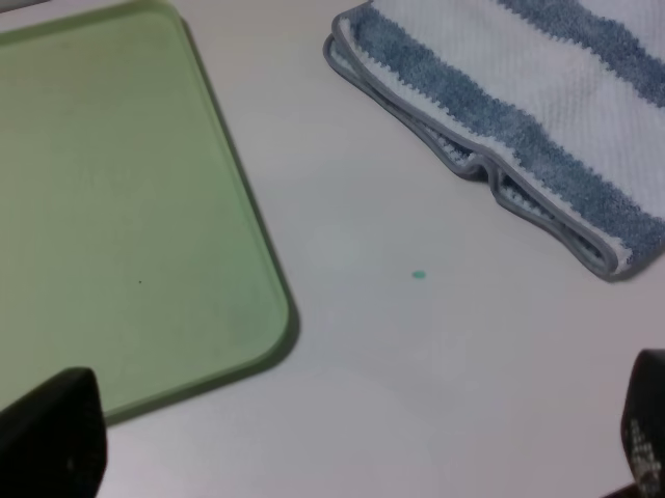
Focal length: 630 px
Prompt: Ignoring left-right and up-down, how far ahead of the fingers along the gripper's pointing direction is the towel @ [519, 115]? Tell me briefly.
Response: Roughly 349mm ahead of the tips.

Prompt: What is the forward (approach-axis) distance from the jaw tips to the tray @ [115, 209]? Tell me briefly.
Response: Something like 325mm.

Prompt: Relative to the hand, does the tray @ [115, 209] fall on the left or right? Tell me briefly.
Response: Easy: left.

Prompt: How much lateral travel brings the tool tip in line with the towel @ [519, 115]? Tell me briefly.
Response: Best guess: 127mm to the right.

